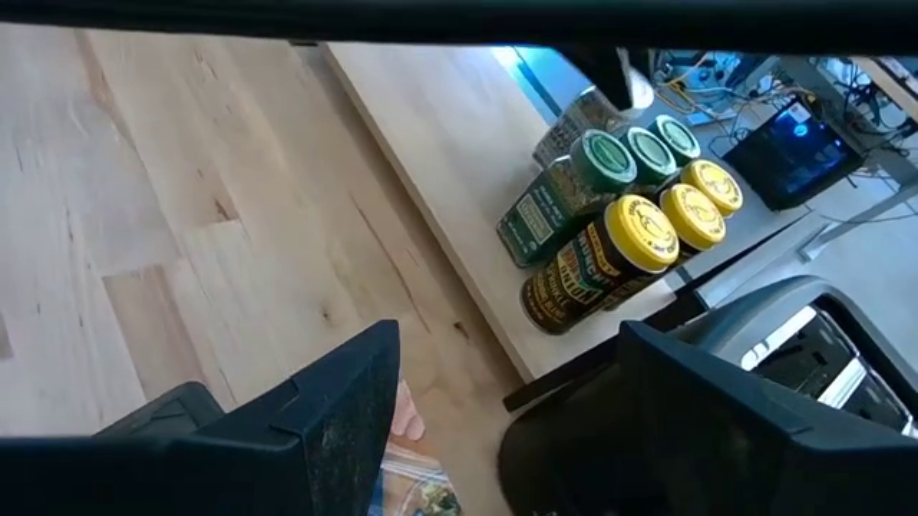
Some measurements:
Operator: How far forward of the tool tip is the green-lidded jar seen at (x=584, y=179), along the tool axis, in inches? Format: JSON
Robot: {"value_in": 7.9}
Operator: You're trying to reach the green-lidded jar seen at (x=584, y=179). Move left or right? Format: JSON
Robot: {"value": "right"}
